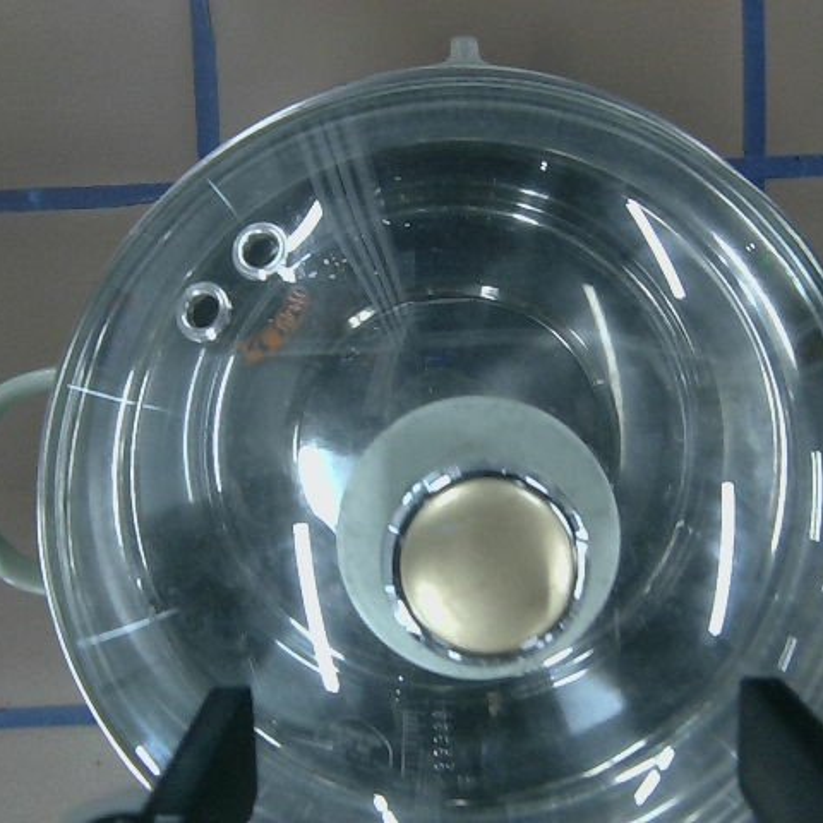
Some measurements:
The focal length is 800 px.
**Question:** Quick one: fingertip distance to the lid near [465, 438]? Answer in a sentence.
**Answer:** From the fingertips, the distance to the lid near [465, 438] comes to 55 mm.

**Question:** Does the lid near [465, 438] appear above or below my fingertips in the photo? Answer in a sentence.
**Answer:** The lid near [465, 438] appears above the fingertips in the photo.

